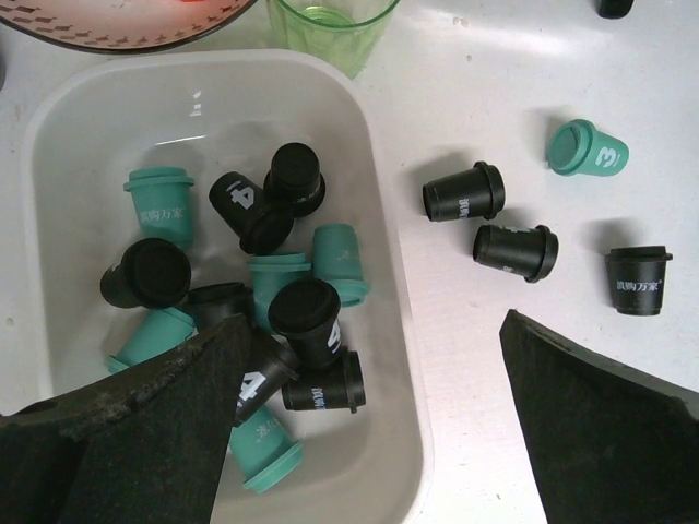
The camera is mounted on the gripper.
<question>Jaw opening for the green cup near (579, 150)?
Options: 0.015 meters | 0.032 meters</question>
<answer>0.032 meters</answer>
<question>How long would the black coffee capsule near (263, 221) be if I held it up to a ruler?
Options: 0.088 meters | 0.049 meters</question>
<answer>0.049 meters</answer>
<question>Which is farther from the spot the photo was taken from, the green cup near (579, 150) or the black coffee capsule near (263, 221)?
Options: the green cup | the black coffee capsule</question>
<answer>the green cup</answer>
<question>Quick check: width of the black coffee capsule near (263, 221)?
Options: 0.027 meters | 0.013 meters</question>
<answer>0.027 meters</answer>
